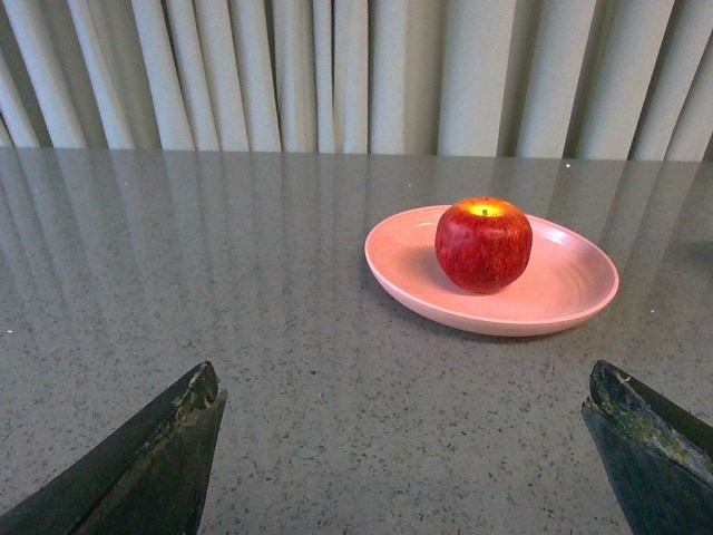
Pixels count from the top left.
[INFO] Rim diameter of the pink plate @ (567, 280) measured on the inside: 0.181 m
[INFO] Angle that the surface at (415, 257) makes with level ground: 6°
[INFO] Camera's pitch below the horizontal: 28°
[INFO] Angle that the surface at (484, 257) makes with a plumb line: 0°
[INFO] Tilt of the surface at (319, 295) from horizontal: 0°
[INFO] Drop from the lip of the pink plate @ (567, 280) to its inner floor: 0.025 m
